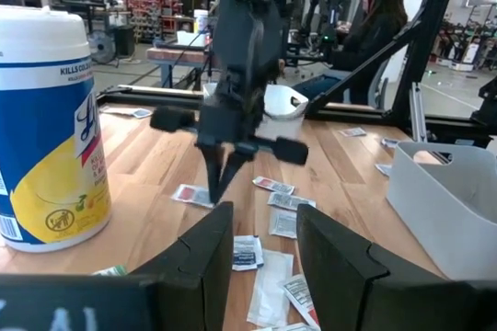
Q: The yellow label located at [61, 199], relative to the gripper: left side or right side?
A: Should be left.
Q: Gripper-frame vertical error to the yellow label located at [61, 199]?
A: It's 6.5 cm down.
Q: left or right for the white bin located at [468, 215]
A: right
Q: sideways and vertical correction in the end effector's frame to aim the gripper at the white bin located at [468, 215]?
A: Move the gripper 19.4 cm right and 7.8 cm down.
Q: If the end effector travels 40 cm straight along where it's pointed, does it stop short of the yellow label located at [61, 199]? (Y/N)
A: N
